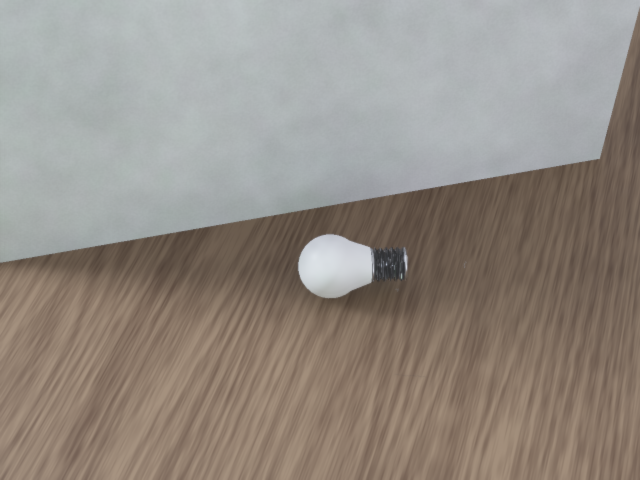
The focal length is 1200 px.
Q: depth from camera for the bulb at column 347, row 265
I need it in inches. Tell me briefly.
A: Approximately 15.4in.
Q: Report the depth value at pixel column 314, row 68. I need it in inches. Tell me briefly.
A: Roughly 15.3in.
Q: How much is the distance from the bulb at column 347, row 265 to pixel column 67, row 446? I need it in inches. Tell me briefly.
A: Roughly 4.1in.
Q: How far into the scene is pixel column 305, row 26, counting from the camera? I need it in inches. Answer in a sentence.
A: Pixel column 305, row 26 sits about 14.8in away.
Q: Quick sanity check: pixel column 539, row 402 more than 37in out from the camera? Answer yes or no.
A: no
Q: What's the z-distance of pixel column 67, row 446 from the camera? I need it in inches. Tell me briefly.
A: About 14.3in from the camera.
Q: Between pixel column 236, row 34 and pixel column 251, row 390, what's the distance? I need it in inches. Tell me briefly.
A: Around 4.4in.
